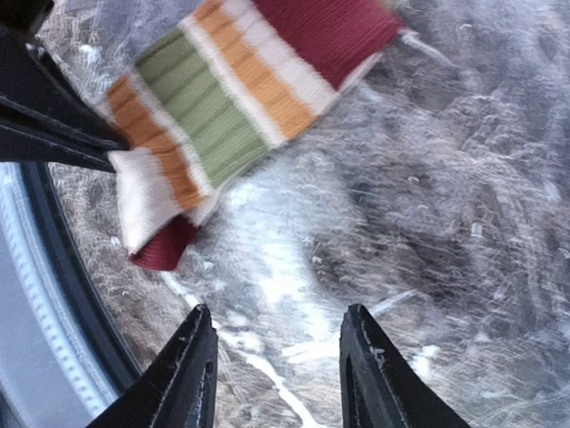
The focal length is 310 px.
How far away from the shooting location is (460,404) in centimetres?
11.4

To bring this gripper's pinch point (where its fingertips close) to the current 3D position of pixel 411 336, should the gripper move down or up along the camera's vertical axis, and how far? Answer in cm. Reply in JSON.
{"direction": "down", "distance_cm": 2.5}

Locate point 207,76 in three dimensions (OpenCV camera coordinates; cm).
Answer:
(-3.1, -6.2, 12.4)

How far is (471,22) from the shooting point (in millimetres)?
96

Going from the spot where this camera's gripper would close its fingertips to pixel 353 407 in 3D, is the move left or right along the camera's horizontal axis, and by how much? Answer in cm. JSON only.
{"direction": "right", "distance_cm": 1.8}

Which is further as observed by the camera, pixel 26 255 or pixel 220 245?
pixel 26 255

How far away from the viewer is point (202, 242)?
0.150m

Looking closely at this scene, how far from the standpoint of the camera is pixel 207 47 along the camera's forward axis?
123 millimetres

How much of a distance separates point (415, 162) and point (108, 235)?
178 millimetres

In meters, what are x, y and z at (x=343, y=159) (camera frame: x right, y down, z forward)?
(0.028, -0.023, 0.123)

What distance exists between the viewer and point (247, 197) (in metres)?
0.139

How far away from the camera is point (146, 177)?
0.118 meters

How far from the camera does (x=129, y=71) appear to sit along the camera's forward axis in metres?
0.131

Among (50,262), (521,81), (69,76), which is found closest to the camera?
(521,81)

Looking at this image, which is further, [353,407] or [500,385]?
[500,385]

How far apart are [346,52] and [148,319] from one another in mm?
181

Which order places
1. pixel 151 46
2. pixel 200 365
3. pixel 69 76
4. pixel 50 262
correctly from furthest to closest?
pixel 50 262, pixel 69 76, pixel 151 46, pixel 200 365

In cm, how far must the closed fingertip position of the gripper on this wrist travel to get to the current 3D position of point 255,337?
7.5

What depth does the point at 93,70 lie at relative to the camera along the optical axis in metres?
0.168

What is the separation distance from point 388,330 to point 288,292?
50 mm

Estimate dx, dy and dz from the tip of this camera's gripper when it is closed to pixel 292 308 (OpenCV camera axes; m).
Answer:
(0.007, 0.014, 0.058)

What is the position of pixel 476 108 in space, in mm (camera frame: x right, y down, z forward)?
(82, -44, 101)

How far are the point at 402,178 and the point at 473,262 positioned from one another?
4.7 cm

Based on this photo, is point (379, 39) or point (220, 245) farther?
point (220, 245)

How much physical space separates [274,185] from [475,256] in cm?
9.3

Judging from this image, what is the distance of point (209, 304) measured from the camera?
0.504ft
